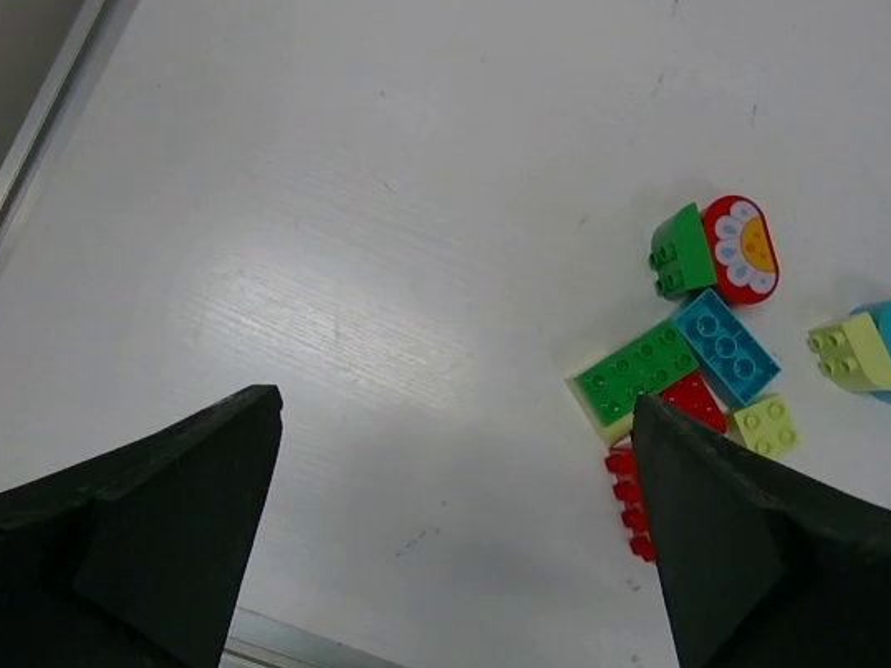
The vertical direction in the picture that takes the little yellow-green brick seen at column 855, row 360 to the red lego seen at column 734, row 221 is up.
From the camera's view, the hand is located, with respect to the little yellow-green brick seen at column 855, row 360, on the left.
Seen from the camera, the offset of the teal-blue lego seen at column 741, row 368 from the red lego seen at column 734, row 221 is 0.8 cm to the right, 8.4 cm down and 1.0 cm forward.
